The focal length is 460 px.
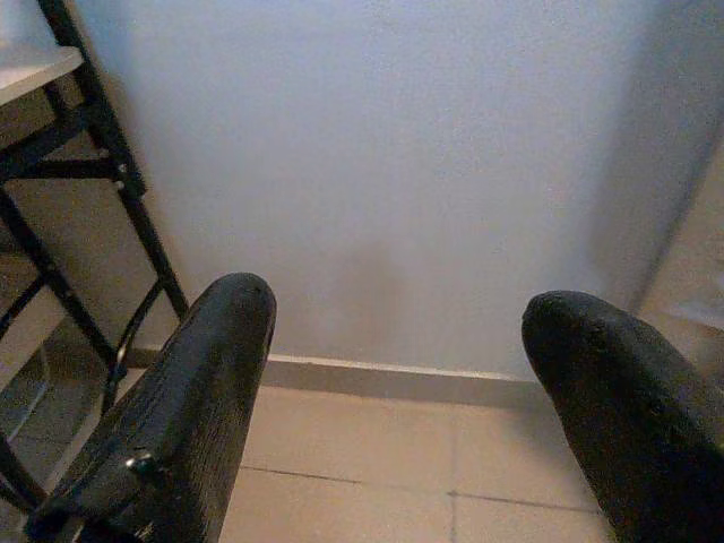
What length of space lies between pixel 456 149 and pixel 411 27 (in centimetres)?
15.3

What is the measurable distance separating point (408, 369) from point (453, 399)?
0.12 metres

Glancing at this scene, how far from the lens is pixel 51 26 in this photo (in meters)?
0.52

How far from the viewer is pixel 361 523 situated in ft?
2.54

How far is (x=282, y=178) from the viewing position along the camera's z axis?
64.2 centimetres

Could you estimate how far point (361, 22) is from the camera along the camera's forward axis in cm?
49.5

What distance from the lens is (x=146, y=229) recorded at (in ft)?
2.20

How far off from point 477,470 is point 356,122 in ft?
2.06

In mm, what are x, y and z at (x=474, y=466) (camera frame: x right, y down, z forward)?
(202, 352, 821)

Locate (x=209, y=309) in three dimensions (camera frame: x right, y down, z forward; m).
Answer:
(-0.027, 0.007, 0.081)

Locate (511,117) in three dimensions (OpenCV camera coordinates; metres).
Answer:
(0.176, -0.178, 0.537)

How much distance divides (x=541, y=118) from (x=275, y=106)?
32.0 centimetres

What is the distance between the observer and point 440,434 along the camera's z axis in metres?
0.86

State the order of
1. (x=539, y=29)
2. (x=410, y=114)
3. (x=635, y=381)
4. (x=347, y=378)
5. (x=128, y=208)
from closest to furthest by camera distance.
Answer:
1. (x=635, y=381)
2. (x=539, y=29)
3. (x=410, y=114)
4. (x=128, y=208)
5. (x=347, y=378)

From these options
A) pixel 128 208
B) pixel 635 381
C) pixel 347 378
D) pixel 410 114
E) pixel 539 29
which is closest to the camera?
pixel 635 381

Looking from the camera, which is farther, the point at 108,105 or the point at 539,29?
the point at 108,105

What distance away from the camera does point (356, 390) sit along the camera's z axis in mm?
936

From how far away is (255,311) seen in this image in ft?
0.29

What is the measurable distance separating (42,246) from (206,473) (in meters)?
0.90

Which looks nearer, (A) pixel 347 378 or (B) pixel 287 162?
(B) pixel 287 162

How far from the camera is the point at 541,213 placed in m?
0.61

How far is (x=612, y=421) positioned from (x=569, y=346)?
0.051 ft
